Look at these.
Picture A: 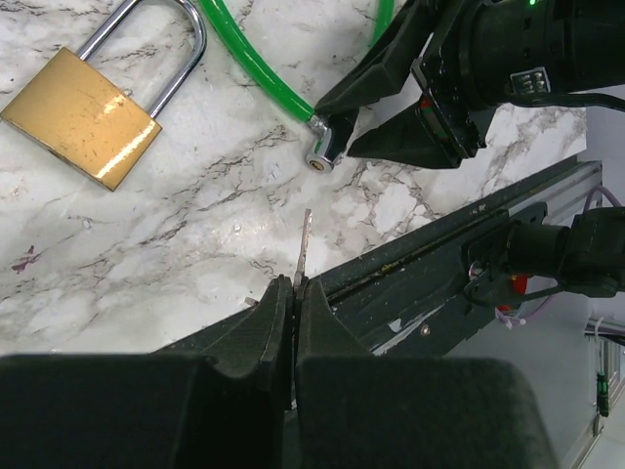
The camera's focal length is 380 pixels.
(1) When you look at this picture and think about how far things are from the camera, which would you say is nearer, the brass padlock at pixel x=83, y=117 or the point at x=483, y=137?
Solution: The brass padlock at pixel x=83, y=117
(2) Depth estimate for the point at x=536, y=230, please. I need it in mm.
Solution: Around 447 millimetres
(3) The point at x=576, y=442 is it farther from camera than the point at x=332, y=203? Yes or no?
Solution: Yes
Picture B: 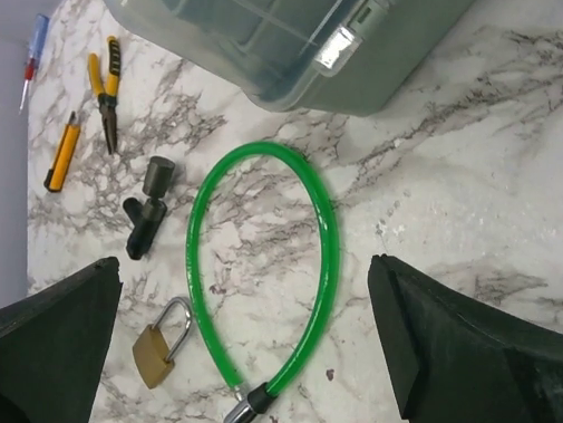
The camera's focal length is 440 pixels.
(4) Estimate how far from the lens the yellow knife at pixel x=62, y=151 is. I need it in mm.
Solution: Around 663 millimetres
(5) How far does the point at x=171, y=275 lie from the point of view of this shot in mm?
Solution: Around 491 millimetres
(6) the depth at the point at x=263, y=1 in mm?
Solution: Around 198 millimetres
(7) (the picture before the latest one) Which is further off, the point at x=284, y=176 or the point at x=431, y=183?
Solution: The point at x=431, y=183
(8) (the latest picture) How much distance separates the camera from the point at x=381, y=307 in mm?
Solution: Around 146 millimetres
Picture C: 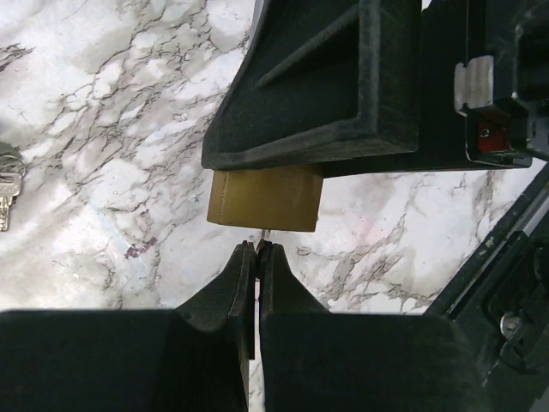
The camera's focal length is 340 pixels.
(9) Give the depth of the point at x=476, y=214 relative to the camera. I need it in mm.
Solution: Around 360 millimetres
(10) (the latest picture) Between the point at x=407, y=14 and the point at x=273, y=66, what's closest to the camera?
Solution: The point at x=407, y=14
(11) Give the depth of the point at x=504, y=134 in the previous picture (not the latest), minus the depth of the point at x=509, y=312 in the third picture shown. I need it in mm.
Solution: -68 millimetres
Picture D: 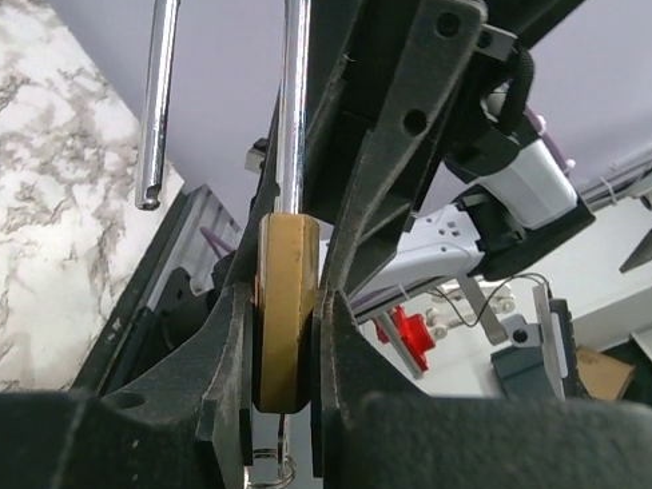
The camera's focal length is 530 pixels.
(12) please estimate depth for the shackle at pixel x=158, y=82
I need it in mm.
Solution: Around 137 millimetres
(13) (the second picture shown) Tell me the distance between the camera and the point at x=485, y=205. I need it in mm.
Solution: Around 280 millimetres
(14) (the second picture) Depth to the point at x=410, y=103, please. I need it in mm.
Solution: Around 315 millimetres
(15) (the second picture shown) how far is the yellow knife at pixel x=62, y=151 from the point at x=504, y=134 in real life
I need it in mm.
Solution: Around 618 millimetres
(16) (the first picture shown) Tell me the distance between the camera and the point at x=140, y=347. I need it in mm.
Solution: Around 231 millimetres
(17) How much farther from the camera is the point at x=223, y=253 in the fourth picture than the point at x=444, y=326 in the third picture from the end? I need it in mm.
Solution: 626 millimetres
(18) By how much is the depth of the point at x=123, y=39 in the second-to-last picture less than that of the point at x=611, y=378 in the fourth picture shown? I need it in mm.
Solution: 2481 millimetres
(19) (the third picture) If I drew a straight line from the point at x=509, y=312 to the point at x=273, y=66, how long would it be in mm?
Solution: Around 375 millimetres
